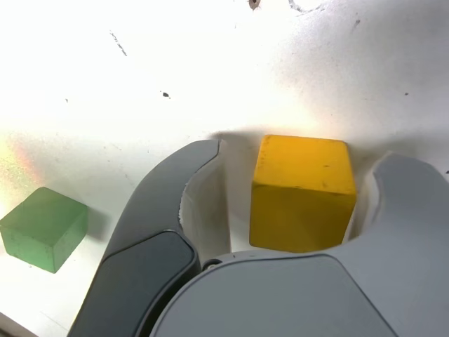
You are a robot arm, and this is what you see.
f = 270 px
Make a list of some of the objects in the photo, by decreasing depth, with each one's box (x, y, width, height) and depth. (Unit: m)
green cube: [0, 187, 88, 86], 0.185 m
yellow cube: [250, 136, 106, 117], 0.100 m

